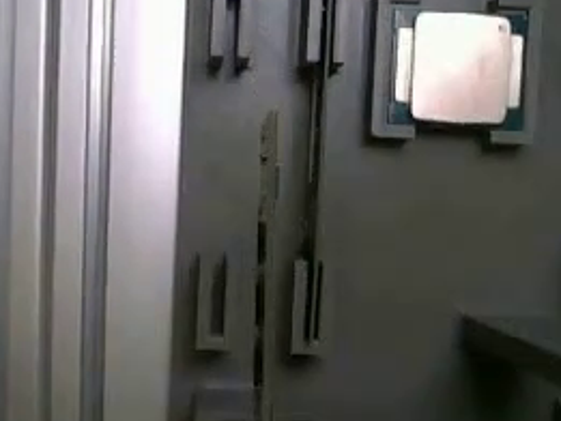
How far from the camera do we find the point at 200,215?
33.9 cm

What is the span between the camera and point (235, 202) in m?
0.340

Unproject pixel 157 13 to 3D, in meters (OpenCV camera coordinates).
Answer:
(-0.050, -0.080, 0.344)

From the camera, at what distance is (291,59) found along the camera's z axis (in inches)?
13.51

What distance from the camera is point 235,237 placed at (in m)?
0.339

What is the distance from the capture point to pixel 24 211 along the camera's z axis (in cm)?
33.6

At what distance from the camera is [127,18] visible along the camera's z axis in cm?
34.2

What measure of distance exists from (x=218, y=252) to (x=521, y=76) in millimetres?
137

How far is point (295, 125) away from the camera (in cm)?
34.3

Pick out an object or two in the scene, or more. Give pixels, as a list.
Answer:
- ram (265, 361)

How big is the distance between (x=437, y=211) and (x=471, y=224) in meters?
0.015

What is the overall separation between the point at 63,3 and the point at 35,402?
16.4cm

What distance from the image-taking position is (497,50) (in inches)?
13.37

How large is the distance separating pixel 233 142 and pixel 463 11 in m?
0.106

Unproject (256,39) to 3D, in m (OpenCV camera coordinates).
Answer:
(-0.010, -0.068, 0.342)
